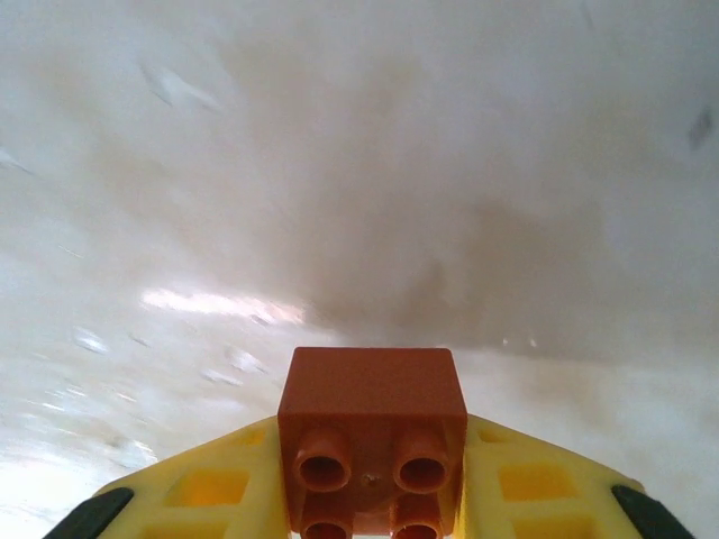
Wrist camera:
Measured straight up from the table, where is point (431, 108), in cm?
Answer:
0.0 centimetres
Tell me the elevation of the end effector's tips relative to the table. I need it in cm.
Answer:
2.7 centimetres
